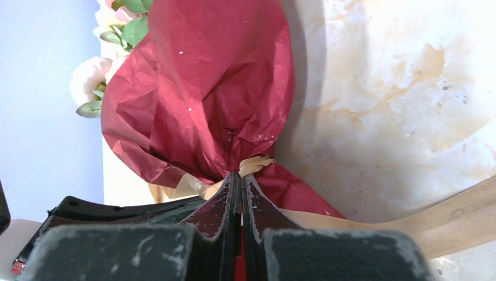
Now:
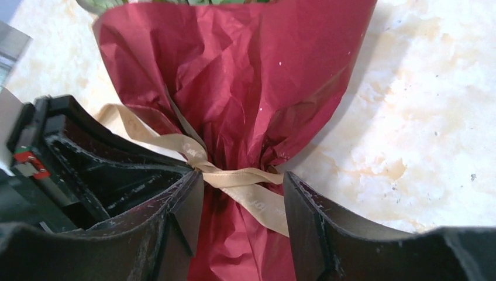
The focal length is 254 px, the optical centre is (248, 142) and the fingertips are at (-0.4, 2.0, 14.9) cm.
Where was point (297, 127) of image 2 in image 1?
[258, 99]
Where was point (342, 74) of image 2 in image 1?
[260, 11]
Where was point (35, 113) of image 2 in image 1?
[40, 231]
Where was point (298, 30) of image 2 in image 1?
[180, 10]
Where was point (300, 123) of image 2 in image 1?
[259, 92]
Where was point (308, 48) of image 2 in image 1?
[199, 17]
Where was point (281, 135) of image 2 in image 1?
[239, 119]
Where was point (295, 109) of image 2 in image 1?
[235, 83]
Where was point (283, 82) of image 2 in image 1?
[195, 67]
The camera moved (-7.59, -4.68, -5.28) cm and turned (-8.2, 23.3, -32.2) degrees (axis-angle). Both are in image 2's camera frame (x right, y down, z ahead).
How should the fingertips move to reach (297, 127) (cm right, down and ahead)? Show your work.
Match in image 1: (258, 99)
Lens distortion: small
Corrected for the turn = (258, 99) rotated by (8.2, -23.3, 32.2) degrees = (190, 42)
Shift in x = 190 - 297 = -107 px
Pixels from centre = 190 - 248 = -58 px
Depth = (focal length * move right - pixels from centre * move ahead) / shift = (254 * (-7.59) - (-58) * (-5.28)) / (-107) = (-1927.86 - 306.24) / (-107) = -2234.1 / (-107) = 20.9 cm
Right of the camera = (x - centre x) * depth / focal length = (297 - 248) * 20.9 / 254 = 4.0 cm
Down from the camera = (y - centre y) * depth / focal length = (127 - 142) * 20.9 / 254 = -1.2 cm
Offset = (right, down, depth) - fingertips = (4.0, -1.2, 20.9) - (-0.4, 2.0, 14.9) = (4.4, -3.2, 6.0) cm
Is that point where the fingertips would close? no
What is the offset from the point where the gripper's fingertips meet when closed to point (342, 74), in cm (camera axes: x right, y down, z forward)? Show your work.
Match in image 1: (260, 11)
Lens distortion: small
Corrected for the turn = (260, 11) rotated by (8.2, -23.3, 32.2) degrees = (243, -38)
Shift in y = -38 - 74 = -112 px
Pixels from centre = -38 - 142 = -180 px
Depth = (focal length * move down - pixels from centre * move ahead) / shift = (254 * (-4.68) - (-180) * (-5.28)) / (-112) = (-1188.72 - 950.4) / (-112) = -2139.12 / (-112) = 19.1 cm
Right of the camera = (x - centre x) * depth / focal length = (342 - 248) * 19.1 / 254 = 7.1 cm
Down from the camera = (y - centre y) * depth / focal length = (74 - 142) * 19.1 / 254 = -5.1 cm
Offset = (right, down, depth) - fingertips = (7.1, -5.1, 19.1) - (-0.4, 2.0, 14.9) = (7.5, -7.1, 4.2) cm
Is that point where the fingertips would close? no
